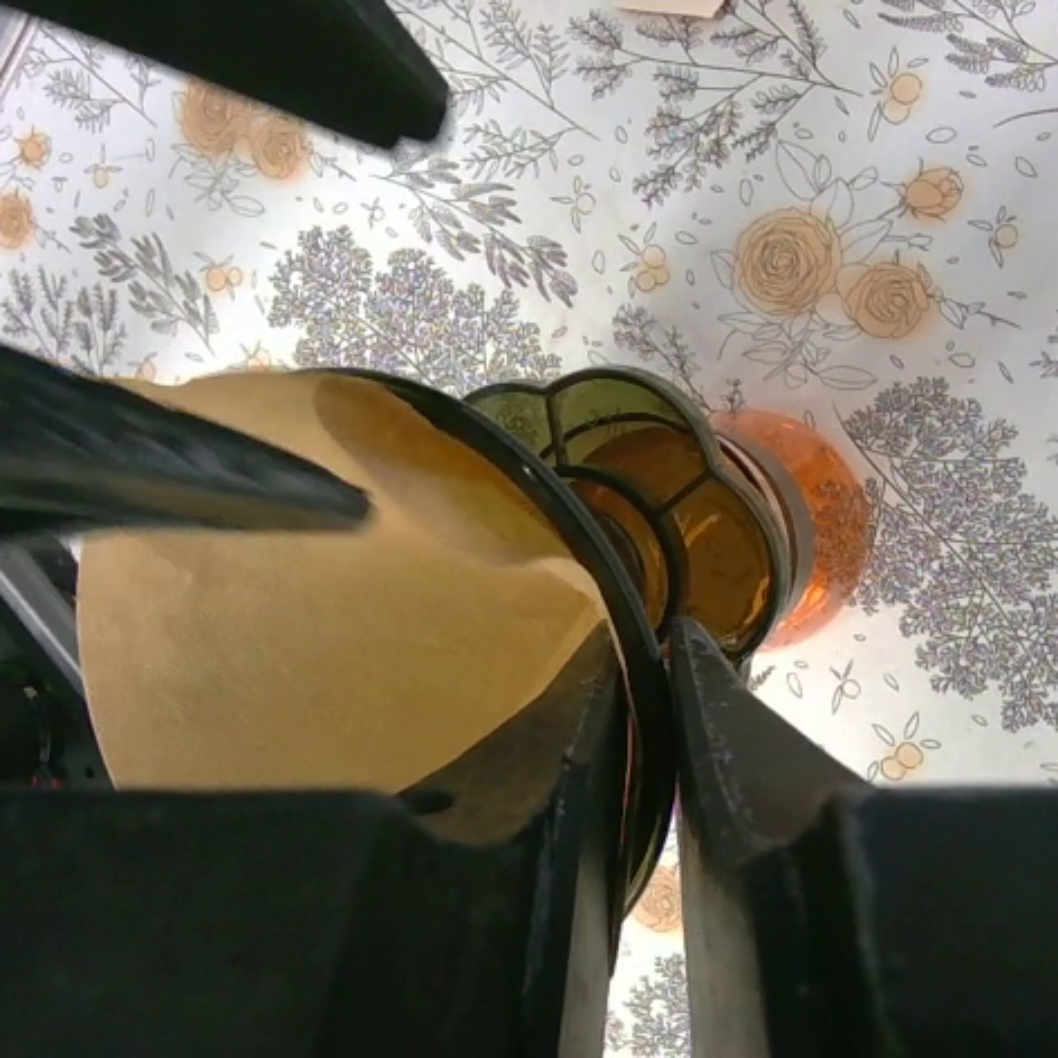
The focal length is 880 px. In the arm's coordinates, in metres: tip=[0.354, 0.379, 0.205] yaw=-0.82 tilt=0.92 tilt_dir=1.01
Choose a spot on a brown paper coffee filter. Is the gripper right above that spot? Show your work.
Brown paper coffee filter: at (249, 660)
Where the gripper would land: (814, 583)
Offset right in the image: about -0.058 m
Offset up in the image: about -0.002 m
Image right, in the arm's axes = (cos(yaw), sin(yaw)) = (cos(-0.82), sin(-0.82)) = (0.682, -0.731)
Image up, in the arm's axes = (-sin(yaw), cos(yaw)) = (0.731, 0.682)
Move = offset right * image right + offset up * image up = -0.058 * (0.682, -0.731) + (-0.002) * (0.731, 0.682) = (-0.041, 0.041) m
Target = tip + move = (0.354, 0.379) + (-0.041, 0.041) = (0.313, 0.420) m
Distance to move = sqrt((-0.041)^2 + 0.041^2) = 0.058 m
Lined up (within 0.02 m)? 0.058 >= 0.02, so no
